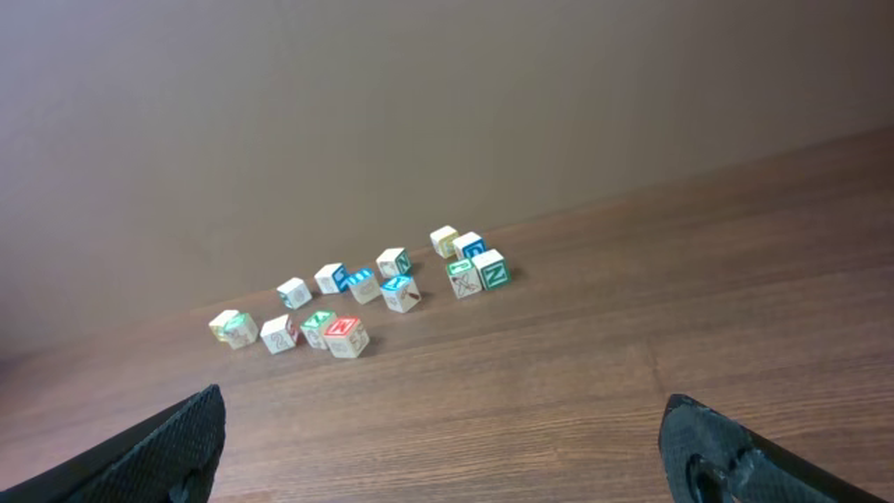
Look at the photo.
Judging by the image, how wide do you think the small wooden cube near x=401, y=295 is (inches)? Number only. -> 1.5
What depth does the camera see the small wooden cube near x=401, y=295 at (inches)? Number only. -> 19.8
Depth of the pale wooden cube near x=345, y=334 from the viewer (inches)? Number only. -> 17.8
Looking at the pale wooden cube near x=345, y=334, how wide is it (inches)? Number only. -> 1.7
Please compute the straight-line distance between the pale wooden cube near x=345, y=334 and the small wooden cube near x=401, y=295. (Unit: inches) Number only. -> 3.1
